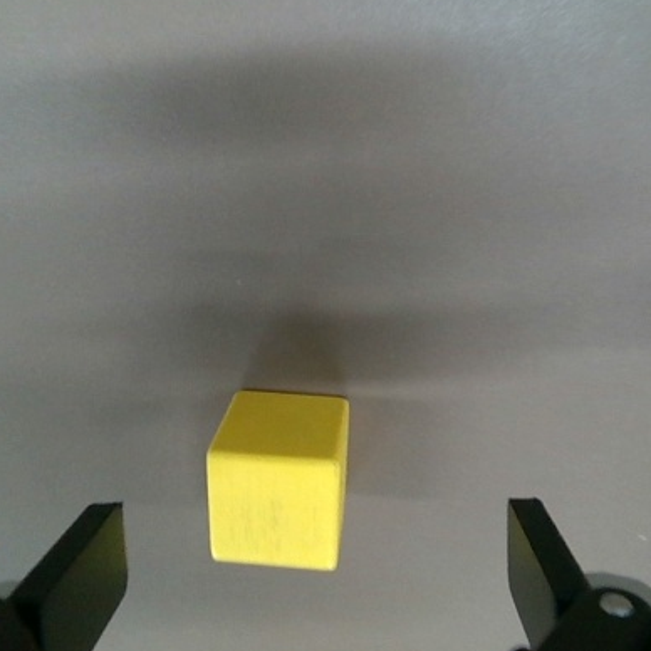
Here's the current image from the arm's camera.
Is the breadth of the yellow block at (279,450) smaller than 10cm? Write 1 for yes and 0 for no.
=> 1
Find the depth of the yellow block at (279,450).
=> Around 240mm.
